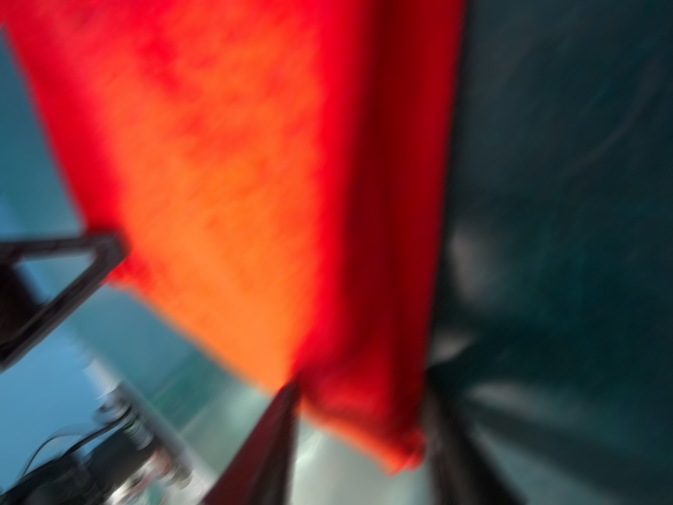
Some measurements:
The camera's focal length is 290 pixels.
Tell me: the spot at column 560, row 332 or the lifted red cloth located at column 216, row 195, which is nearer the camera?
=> the spot at column 560, row 332
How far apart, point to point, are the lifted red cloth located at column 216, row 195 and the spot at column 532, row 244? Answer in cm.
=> 8.1 centimeters
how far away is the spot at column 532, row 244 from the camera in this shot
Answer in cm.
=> 6.0 centimeters
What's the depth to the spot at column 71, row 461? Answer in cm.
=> 40.9 centimeters
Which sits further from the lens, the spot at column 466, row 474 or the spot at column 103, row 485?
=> the spot at column 103, row 485
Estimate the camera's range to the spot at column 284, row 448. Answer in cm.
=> 8.3 centimeters
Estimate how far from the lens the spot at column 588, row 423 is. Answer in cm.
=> 6.7 centimeters
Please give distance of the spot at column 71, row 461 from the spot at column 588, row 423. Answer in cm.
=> 56.9 centimeters
